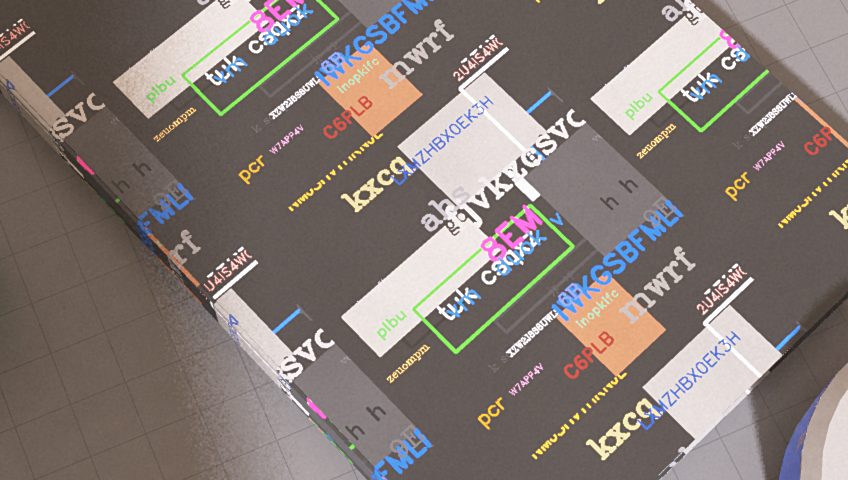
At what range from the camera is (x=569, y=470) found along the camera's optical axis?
1.411 ft

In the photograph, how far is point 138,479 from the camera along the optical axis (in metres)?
0.443

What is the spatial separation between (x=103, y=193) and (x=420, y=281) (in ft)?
0.283

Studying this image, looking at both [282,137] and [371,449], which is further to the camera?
[282,137]

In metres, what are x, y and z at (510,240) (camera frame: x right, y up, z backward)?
(0.022, 0.000, -0.451)

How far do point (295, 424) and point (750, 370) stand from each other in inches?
4.51

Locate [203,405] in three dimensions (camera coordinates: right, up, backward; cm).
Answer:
(-5.6, -4.2, -45.0)

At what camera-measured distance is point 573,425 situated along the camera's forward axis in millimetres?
434

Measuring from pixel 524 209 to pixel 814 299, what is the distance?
0.076m

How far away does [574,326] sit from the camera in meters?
0.443

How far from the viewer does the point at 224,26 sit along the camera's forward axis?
472 millimetres

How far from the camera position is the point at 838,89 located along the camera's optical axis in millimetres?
486

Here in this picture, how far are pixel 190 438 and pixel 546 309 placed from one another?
9.5 cm

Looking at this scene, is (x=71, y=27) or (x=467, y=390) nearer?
(x=467, y=390)

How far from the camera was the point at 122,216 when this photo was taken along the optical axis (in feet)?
1.517

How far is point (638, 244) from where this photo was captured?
452mm

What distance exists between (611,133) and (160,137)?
117 millimetres

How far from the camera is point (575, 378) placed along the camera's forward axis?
1.439ft

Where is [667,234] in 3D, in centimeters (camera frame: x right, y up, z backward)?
(6.2, 0.1, -45.3)

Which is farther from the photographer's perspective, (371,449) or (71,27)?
(71,27)

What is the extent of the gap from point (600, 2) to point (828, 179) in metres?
0.077
